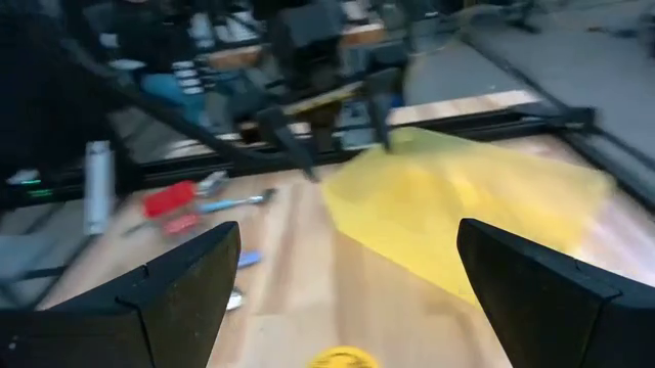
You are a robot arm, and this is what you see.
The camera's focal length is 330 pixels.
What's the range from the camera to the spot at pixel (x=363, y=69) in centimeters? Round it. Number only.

34

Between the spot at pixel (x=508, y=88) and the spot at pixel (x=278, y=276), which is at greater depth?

spot at pixel (x=508, y=88)

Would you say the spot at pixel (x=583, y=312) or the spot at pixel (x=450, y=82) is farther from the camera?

spot at pixel (x=450, y=82)

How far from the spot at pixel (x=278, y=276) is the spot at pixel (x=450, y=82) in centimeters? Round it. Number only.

305

